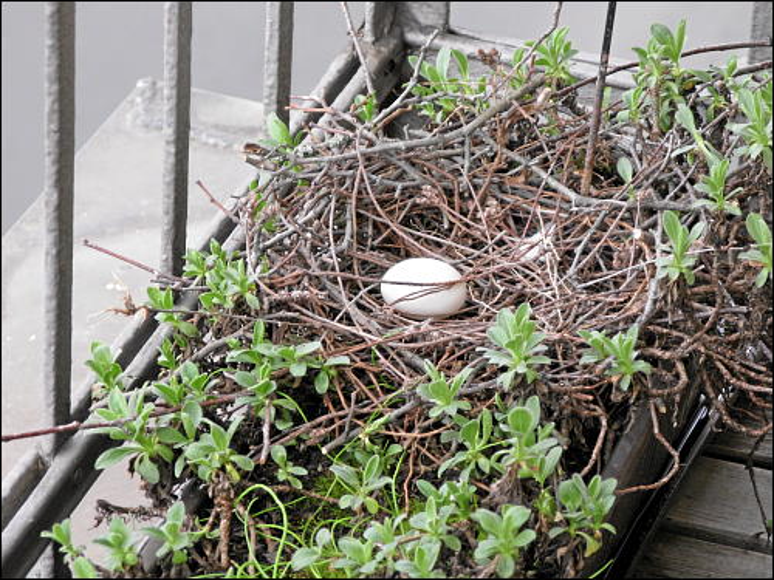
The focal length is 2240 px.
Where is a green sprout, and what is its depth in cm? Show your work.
Position in the image: (516, 345)
Opposite edges: (510, 387), (513, 311)
Size in pixels = sqrt((513 - 510)**2 + (387 - 311)**2) = 76 px
Physical size ~ 3.3 cm
Distance = focal length * physical size / size in pixels = 2240 * 3.3 / 76 = 97.3 cm
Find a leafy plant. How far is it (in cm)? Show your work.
Position in the image: (661, 73)
Opposite edges: (660, 130), (663, 25)
Size in pixels = sqrt((663 - 660)**2 + (130 - 25)**2) = 105 px
Physical size ~ 5.3 cm
Distance = focal length * physical size / size in pixels = 2240 * 5.3 / 105 = 113.1 cm
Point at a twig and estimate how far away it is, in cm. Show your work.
Position in the image: (135, 263)
Opposite edges: (84, 242), (186, 282)
Size in pixels = sqrt((186 - 84)**2 + (282 - 242)**2) = 110 px
Physical size ~ 5.0 cm
Distance = focal length * physical size / size in pixels = 2240 * 5.0 / 110 = 101.8 cm
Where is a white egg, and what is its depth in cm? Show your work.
Position in the image: (423, 294)
Opposite edges: (381, 283), (466, 294)
Size in pixels = sqrt((466 - 381)**2 + (294 - 283)**2) = 86 px
Physical size ~ 4.0 cm
Distance = focal length * physical size / size in pixels = 2240 * 4.0 / 86 = 104.2 cm
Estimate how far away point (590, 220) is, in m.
1.09
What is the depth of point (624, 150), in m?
1.14
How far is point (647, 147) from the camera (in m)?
1.11
